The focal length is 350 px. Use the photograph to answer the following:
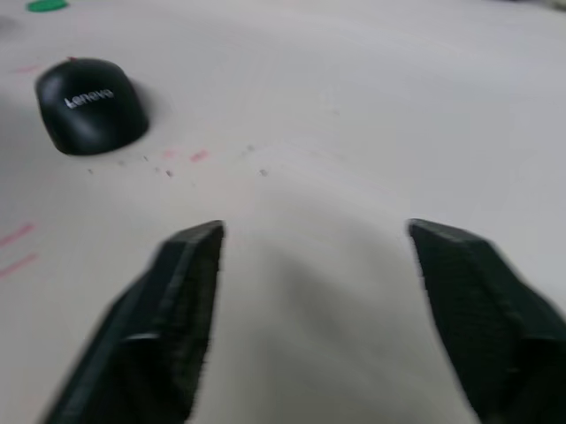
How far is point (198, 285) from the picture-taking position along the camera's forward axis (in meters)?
0.07

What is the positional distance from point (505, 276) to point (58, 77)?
0.24 meters

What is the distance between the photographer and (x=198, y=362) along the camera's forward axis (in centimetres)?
7.3

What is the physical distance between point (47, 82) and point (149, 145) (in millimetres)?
68

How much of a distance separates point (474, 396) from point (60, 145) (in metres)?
0.24

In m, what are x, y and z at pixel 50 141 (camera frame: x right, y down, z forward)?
(-0.152, -0.045, 0.225)

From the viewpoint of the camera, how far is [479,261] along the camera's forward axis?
70 mm

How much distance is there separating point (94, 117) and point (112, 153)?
23 mm

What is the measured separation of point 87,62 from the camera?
0.22m

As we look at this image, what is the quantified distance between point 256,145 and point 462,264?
6.35 inches

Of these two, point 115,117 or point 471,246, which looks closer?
point 471,246

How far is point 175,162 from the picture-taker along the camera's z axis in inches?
8.13

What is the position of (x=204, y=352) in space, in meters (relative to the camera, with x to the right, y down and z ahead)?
(-0.017, 0.032, 0.076)

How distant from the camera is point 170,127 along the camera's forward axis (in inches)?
9.22

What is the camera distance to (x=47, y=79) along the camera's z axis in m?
0.21

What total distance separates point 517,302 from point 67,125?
230 millimetres

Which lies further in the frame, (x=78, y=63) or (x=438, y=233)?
(x=78, y=63)

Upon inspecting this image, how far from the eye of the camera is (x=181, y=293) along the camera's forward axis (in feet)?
0.22

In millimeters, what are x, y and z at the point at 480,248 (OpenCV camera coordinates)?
(43, 8, 74)

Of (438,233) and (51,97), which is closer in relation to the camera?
(438,233)

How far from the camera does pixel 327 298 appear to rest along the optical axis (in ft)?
0.43
